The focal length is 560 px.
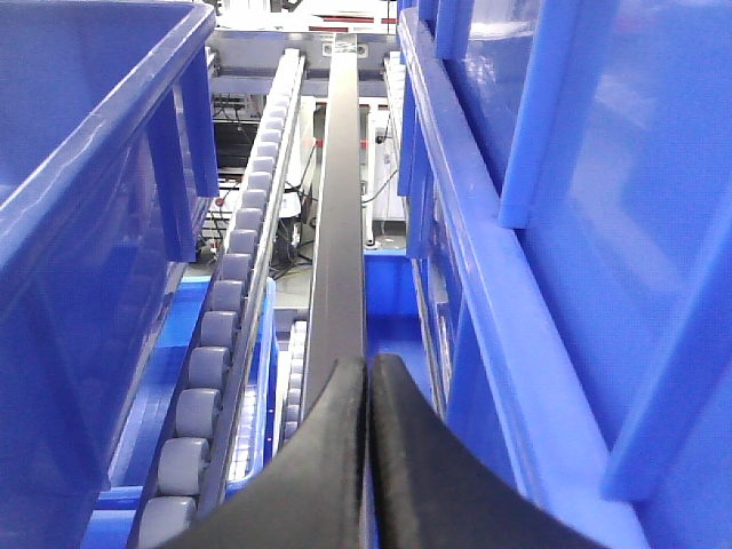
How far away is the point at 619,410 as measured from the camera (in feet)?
0.396

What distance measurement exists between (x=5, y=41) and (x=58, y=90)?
0.050 m

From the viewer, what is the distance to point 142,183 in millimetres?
341

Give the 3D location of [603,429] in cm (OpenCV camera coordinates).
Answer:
(5.3, 3.9, 12.9)

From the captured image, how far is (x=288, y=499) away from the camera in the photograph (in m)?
0.067

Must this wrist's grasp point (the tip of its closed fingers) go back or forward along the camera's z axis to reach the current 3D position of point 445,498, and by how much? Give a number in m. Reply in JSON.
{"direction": "back", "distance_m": 0.052}

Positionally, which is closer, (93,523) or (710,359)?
(710,359)

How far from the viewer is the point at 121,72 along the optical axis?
1.527 ft

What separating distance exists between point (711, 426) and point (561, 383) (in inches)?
1.74

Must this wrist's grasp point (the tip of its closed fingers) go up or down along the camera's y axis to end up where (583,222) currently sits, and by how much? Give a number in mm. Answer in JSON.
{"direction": "up", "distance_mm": 39}

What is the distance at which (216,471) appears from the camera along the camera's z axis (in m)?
0.320

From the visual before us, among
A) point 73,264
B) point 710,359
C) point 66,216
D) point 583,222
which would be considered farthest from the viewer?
point 73,264

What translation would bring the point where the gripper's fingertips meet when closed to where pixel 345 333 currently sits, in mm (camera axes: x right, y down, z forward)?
(-13, 22, 261)

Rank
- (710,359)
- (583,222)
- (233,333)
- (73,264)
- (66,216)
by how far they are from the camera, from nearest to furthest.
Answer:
(710,359)
(583,222)
(66,216)
(73,264)
(233,333)

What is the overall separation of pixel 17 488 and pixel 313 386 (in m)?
0.164

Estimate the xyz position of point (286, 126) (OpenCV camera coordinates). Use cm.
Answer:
(-8.9, -14.6, 63.8)

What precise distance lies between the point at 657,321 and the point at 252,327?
34.7 cm

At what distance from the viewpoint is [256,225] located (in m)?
0.491

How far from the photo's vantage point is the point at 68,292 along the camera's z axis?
0.233 meters

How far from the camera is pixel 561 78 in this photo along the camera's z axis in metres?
0.162

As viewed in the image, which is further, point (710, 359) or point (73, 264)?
point (73, 264)

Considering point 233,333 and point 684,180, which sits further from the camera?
point 233,333

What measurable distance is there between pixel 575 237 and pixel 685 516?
7.2cm

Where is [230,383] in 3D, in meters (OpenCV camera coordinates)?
(-0.088, 0.083, 0.371)

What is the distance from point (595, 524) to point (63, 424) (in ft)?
0.714

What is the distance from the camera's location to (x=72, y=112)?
48.0 centimetres

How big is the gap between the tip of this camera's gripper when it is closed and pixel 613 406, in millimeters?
53
